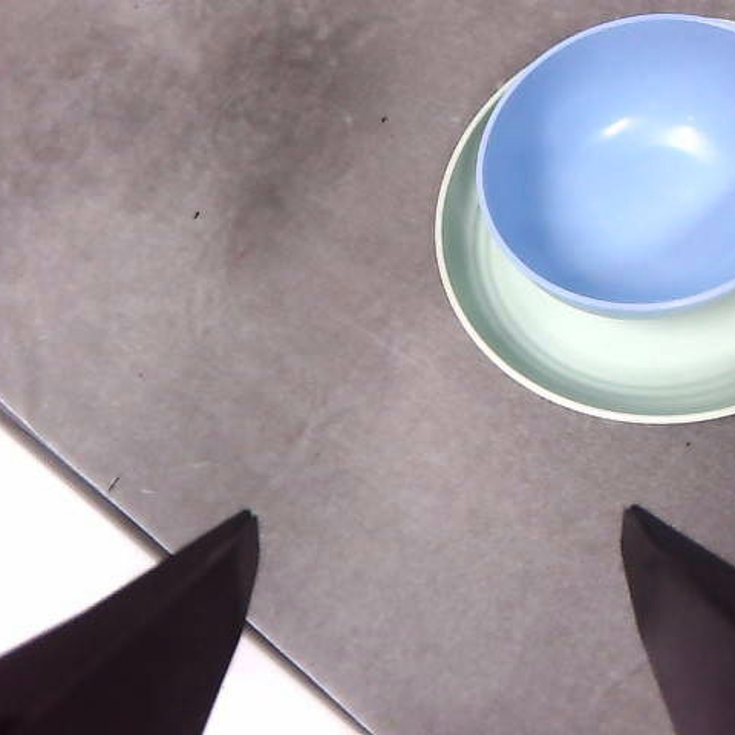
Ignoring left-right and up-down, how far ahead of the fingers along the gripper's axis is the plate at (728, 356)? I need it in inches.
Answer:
About 7.2 inches, forward only.
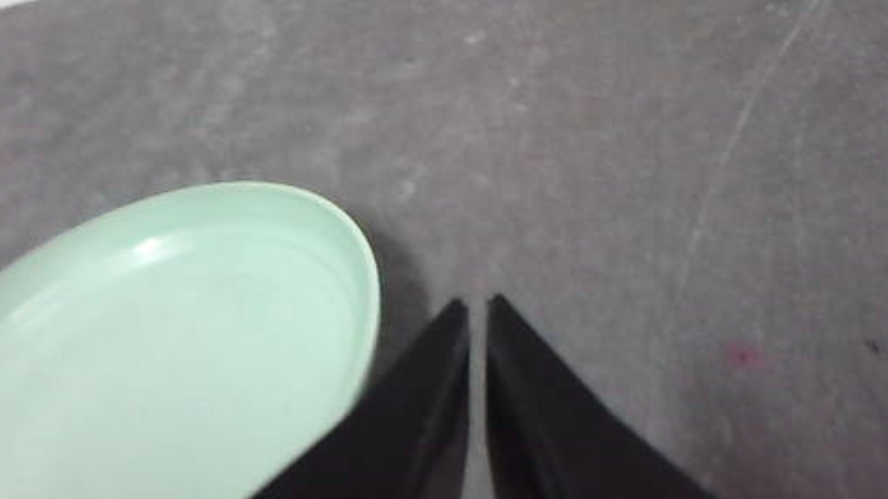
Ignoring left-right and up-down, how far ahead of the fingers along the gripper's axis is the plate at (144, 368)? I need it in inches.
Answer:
About 5.8 inches, forward only.
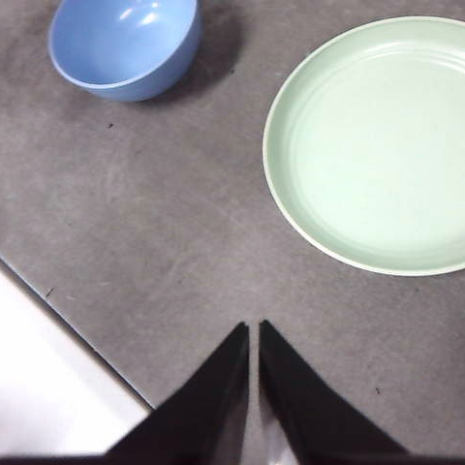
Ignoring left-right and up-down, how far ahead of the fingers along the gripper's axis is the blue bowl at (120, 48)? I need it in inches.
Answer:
About 13.9 inches, forward only.
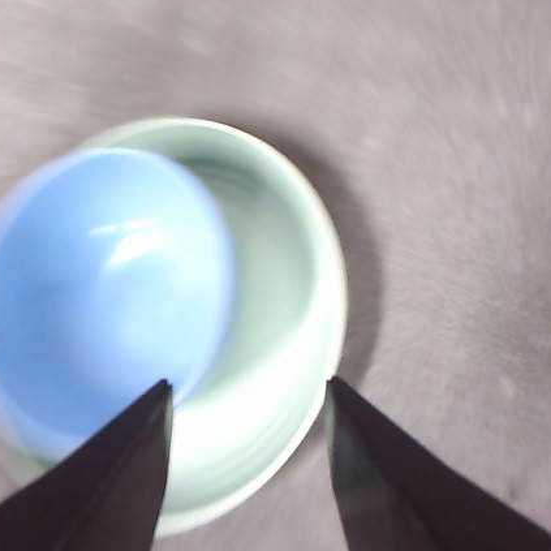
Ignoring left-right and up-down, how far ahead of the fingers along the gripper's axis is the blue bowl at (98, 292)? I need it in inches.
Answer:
About 7.3 inches, forward only.
